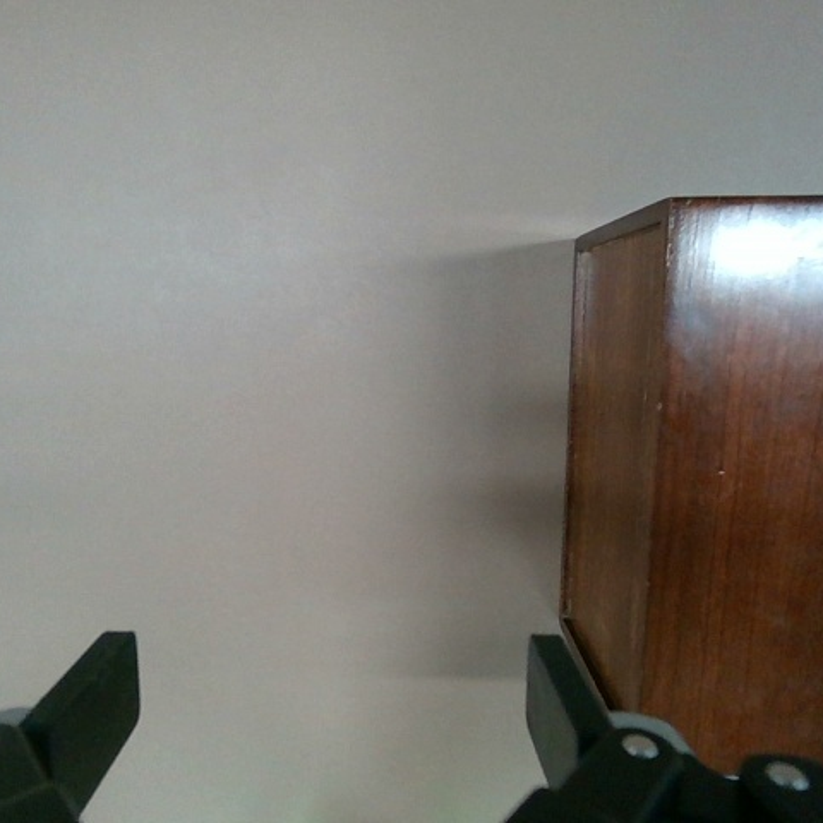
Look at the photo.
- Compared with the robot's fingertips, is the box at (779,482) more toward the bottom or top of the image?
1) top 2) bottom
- 1
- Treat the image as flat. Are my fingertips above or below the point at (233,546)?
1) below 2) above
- 1
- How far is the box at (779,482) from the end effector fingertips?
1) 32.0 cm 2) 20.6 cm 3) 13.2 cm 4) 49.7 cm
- 1
